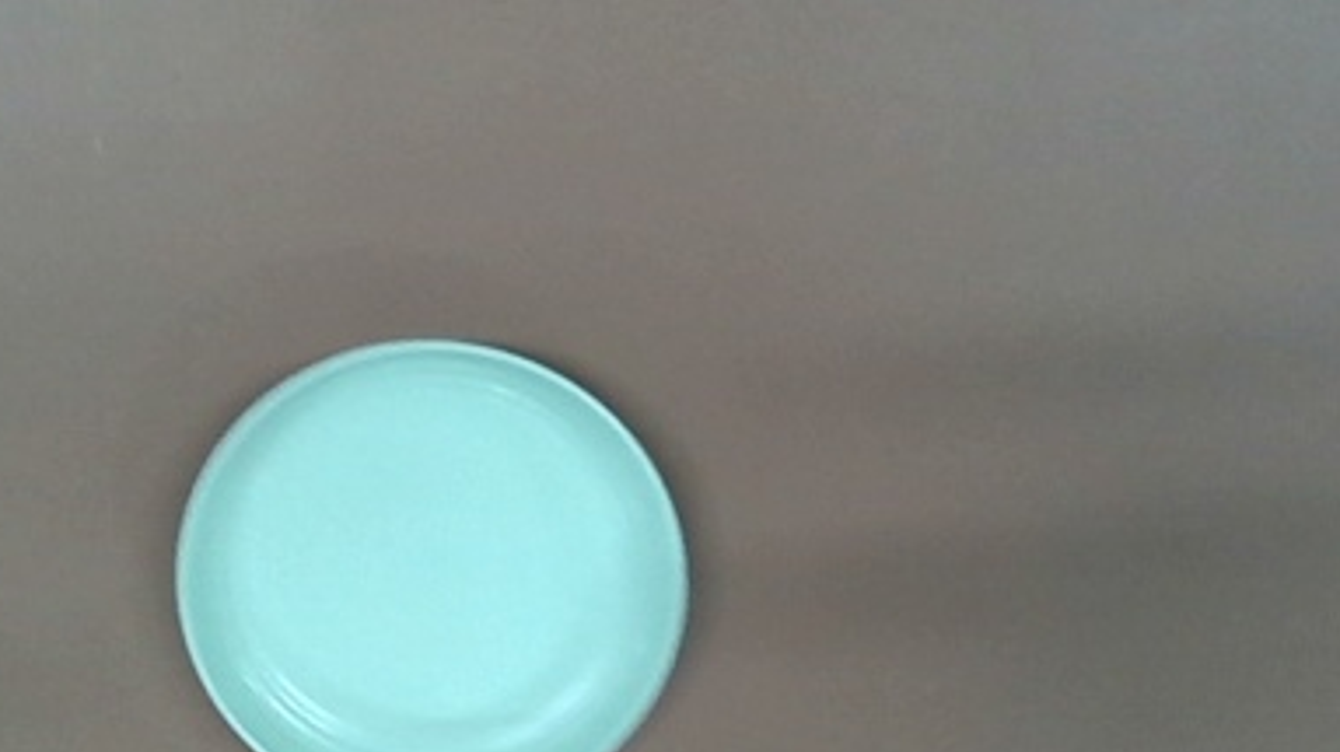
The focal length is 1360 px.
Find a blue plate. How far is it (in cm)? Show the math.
Position in the image: (432, 550)
Edge pixels: (180, 582), (687, 582)
Apparent size = 687 - 180 = 507 px
Real size ≈ 19.9 cm
Depth = focal length × real size / apparent size = 1360 × 19.9 / 507 = 53.4 cm
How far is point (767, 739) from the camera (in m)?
0.57
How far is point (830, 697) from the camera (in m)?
0.57
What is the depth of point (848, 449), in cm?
54.2
